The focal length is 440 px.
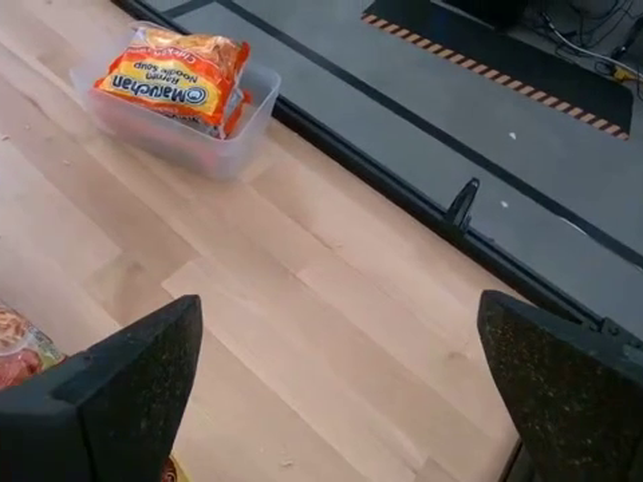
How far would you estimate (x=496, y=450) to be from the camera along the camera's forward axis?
358 millimetres

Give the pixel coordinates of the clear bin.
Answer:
[240,134]

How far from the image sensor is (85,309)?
13.91 inches

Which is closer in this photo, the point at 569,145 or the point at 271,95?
the point at 271,95

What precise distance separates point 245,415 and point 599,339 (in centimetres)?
30.2

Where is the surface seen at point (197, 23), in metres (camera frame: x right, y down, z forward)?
(-0.612, -1.074, 2.097)

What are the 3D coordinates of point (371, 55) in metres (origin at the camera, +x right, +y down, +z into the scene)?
(0.254, -0.948, 2.226)

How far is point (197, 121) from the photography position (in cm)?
40.9

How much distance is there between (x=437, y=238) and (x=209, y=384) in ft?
0.899

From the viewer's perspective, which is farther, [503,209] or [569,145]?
[569,145]

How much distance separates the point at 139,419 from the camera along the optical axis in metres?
0.074

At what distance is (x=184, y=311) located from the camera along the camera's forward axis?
3.63 inches

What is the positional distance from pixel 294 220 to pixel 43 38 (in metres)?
0.410

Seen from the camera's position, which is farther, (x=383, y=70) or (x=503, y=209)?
(x=383, y=70)

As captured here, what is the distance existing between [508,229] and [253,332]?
1549mm

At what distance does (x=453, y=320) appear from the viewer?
418 millimetres

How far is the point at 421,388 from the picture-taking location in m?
0.374

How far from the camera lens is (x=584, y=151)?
2088 millimetres
